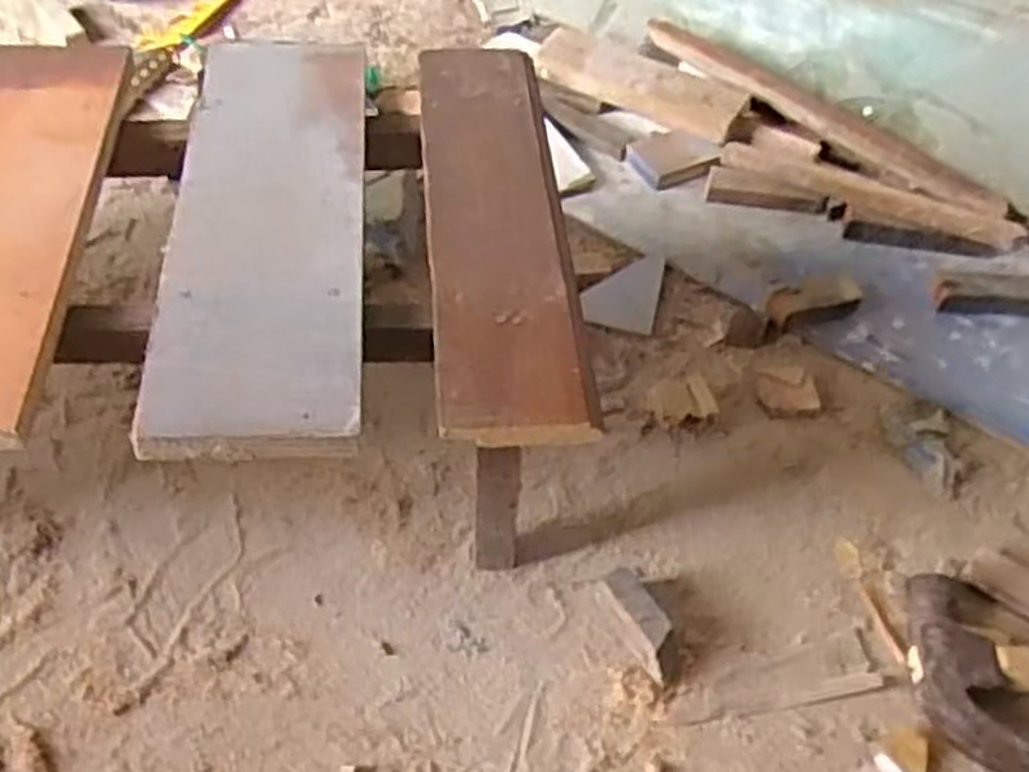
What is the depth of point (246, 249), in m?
0.562
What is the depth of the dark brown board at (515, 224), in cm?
58.4
